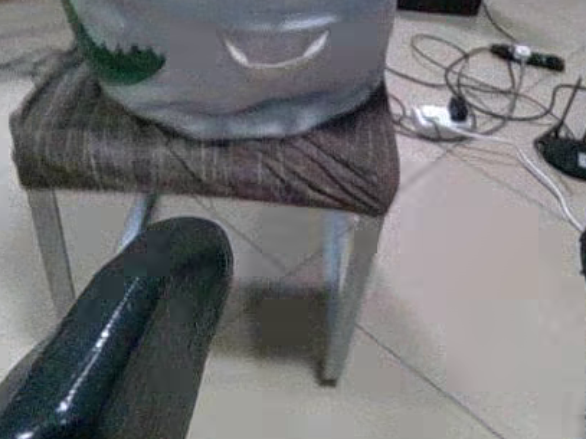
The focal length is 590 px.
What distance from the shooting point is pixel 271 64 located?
0.557 metres

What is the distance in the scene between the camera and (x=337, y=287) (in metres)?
1.035

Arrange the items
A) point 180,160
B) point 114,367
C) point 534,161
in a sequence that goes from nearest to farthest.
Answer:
point 114,367, point 180,160, point 534,161

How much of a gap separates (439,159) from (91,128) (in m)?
0.884

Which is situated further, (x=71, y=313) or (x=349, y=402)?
(x=349, y=402)

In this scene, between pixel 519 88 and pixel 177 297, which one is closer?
pixel 177 297

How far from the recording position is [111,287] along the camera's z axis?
7.5 centimetres

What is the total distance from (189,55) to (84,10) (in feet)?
0.355

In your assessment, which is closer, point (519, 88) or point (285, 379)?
point (285, 379)

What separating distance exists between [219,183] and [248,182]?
3.0 centimetres

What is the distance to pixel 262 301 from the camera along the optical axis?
1.012 m

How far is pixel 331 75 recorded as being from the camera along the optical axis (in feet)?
2.046

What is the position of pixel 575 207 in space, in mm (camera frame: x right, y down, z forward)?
(632, -24, 1257)

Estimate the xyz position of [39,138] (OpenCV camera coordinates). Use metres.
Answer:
(-0.258, -0.084, 0.627)

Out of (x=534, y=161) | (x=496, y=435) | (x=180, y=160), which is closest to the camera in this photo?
(x=180, y=160)

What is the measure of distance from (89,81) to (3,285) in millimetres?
476

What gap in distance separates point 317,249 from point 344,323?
0.310 meters

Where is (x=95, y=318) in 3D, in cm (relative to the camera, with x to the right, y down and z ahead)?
(-2.2, 1.1, 7.0)

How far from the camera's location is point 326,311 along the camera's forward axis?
100.8 cm

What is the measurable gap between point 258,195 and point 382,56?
0.234m

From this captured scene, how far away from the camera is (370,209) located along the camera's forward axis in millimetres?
635

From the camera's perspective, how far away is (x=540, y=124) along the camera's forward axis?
4.794ft

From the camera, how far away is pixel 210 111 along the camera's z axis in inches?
24.17
